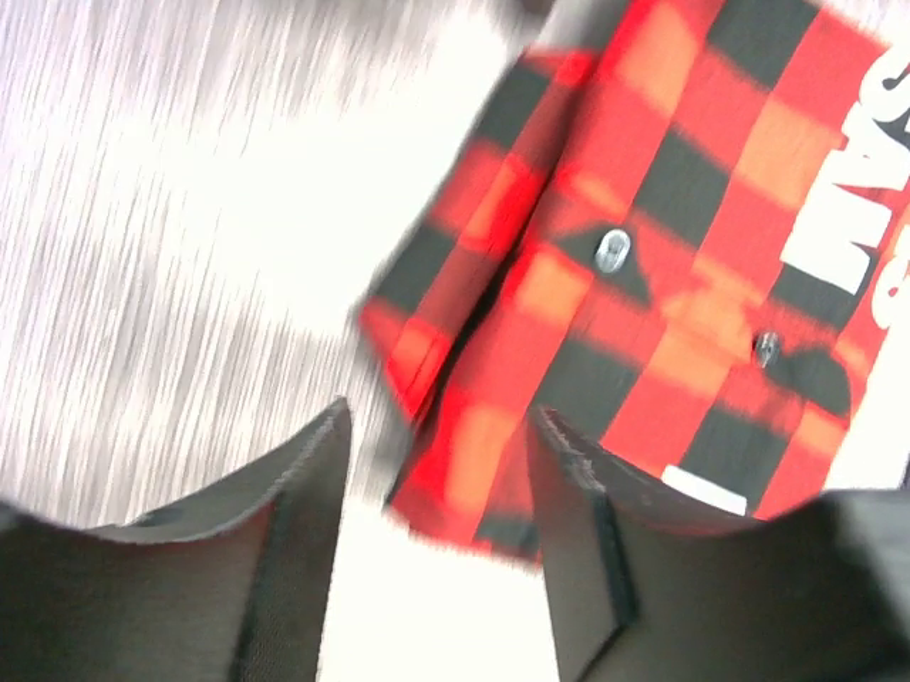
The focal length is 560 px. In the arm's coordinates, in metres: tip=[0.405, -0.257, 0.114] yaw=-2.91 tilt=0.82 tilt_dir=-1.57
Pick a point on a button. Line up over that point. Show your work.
Button: at (614, 247)
Going straight down, the gripper lands at: (399, 373)
Gap right in the picture ≈ 0.080 m
Gap up in the picture ≈ 0.050 m
Picture right, in the arm's axes = (cos(yaw), sin(yaw)) = (cos(-2.91), sin(-2.91)) = (-0.973, -0.230)
Picture up, in the arm's axes = (-sin(yaw), cos(yaw)) = (0.230, -0.973)
Move = gap right * picture right + gap up * picture up = 0.080 * (-0.973, -0.230) + 0.050 * (0.230, -0.973) = (-0.066, -0.067) m
Target = tip + move = (0.405, -0.257) + (-0.066, -0.067) = (0.339, -0.324) m
Distance to move = sqrt((-0.066)^2 + (-0.067)^2) = 0.094 m
Lined up already (within 0.02 m)? 0.094 >= 0.02, so no
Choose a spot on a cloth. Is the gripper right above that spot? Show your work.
Cloth: at (659, 252)
Going straight down, the gripper lands at: (399, 373)
Gap right in the picture ≈ 0.101 m
Gap up in the picture ≈ 0.049 m
Picture right, in the arm's axes = (cos(yaw), sin(yaw)) = (cos(-2.91), sin(-2.91)) = (-0.973, -0.230)
Picture up, in the arm's axes = (-sin(yaw), cos(yaw)) = (0.230, -0.973)
Move = gap right * picture right + gap up * picture up = 0.101 * (-0.973, -0.230) + 0.049 * (0.230, -0.973) = (-0.087, -0.071) m
Target = tip + move = (0.405, -0.257) + (-0.087, -0.071) = (0.318, -0.328) m
Distance to move = sqrt((-0.087)^2 + (-0.071)^2) = 0.112 m
Lined up (within 0.02 m)? 0.112 >= 0.02, so no
